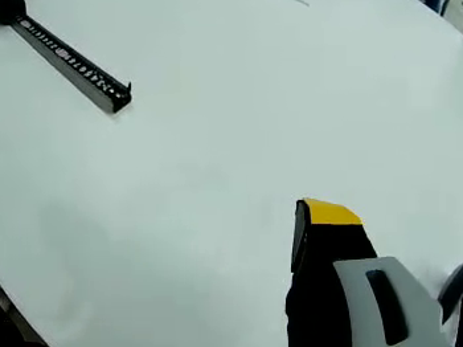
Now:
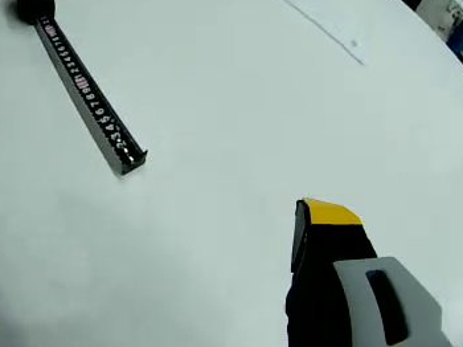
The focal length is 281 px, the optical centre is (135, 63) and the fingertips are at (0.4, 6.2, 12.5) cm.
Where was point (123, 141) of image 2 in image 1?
[108, 84]
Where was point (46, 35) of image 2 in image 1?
[23, 27]
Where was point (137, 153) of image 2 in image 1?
[122, 90]
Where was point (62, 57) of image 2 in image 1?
[41, 39]
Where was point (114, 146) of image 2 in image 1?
[101, 90]
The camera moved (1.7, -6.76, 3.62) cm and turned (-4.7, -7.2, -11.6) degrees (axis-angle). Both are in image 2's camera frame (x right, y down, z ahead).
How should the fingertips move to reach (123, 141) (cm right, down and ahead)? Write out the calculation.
In image 1: (108, 84)
Lens distortion: small
Without the rotation = (108, 84) rotated by (4.7, 7.2, 11.6) degrees = (142, 59)
Shift in y = 59 - 141 = -82 px
Pixels from centre = 59 - 63 = -4 px
Depth = (focal length × move down - pixels from centre × move ahead) / shift = (281 × (-6.76) - (-4) × 3.62) / (-82) = (-1899.56 - (-14.48)) / (-82) = -1885.08 / (-82) = 23.0 cm
Right of the camera = (x - centre x) × depth / focal length = (123 - 135) × 23.0 / 281 = -1.0 cm
Down from the camera = (y - centre y) × depth / focal length = (141 - 63) × 23.0 / 281 = 6.4 cm
Offset = (right, down, depth) - fingertips = (-1.0, 6.4, 23.0) - (0.4, 6.2, 12.5) = (-1.4, 0.2, 10.5) cm
Would the fingertips close on that exact spot? no
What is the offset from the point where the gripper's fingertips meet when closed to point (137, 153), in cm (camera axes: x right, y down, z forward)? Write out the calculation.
In image 1: (122, 90)
Lens distortion: small
Without the rotation = (122, 90) rotated by (4.7, 7.2, 11.6) degrees = (154, 67)
Shift in y = 67 - 153 = -86 px
Pixels from centre = 67 - 63 = 4 px
Depth = (focal length × move down - pixels from centre × move ahead) / shift = (281 × (-6.76) - 4 × 3.62) / (-86) = (-1899.56 - 14.48) / (-86) = -1914.04 / (-86) = 22.3 cm
Right of the camera ≈ 0.1 cm
Down from the camera ≈ 7.4 cm
Offset = (right, down, depth) - fingertips = (0.1, 7.4, 22.3) - (0.4, 6.2, 12.5) = (-0.3, 1.2, 9.8) cm
Would the fingertips close on that exact spot? no
